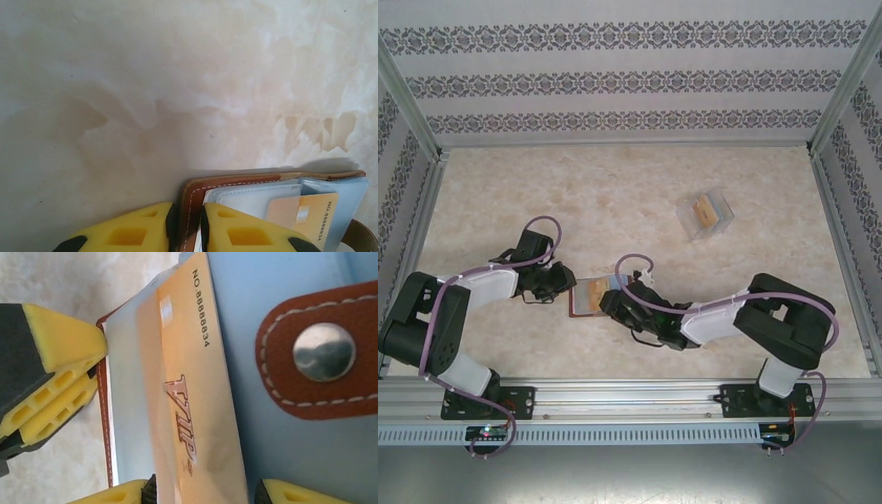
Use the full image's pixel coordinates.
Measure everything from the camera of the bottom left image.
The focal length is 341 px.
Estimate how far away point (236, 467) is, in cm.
9.4
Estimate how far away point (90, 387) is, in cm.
18.5
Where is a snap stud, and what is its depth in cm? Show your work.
Position in the image: (324, 351)
Opposite edges: (292, 352), (355, 352)
Span in the image = 355 - 292 = 63 px
Actual span ~ 1.1 cm
Distance = focal length * actual span / span in the image = 341 * 1.1 / 63 = 6.0 cm
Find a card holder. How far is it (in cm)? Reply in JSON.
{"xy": [376, 342], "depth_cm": 5.6}
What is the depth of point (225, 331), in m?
0.098
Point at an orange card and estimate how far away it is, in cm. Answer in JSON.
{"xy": [191, 417], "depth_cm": 11.0}
